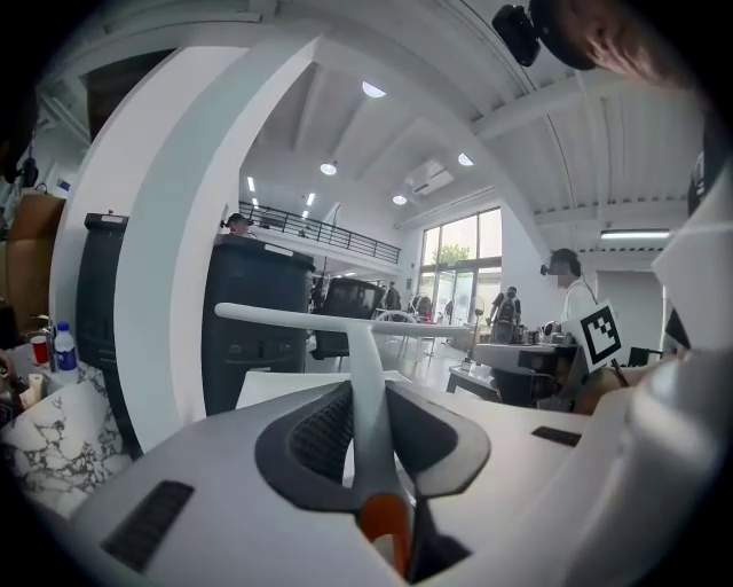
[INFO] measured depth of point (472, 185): 4.08 m
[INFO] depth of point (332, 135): 3.87 m
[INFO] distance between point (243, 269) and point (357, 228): 6.01 m
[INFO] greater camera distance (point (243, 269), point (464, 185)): Point (464, 185)
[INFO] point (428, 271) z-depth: 6.06 m
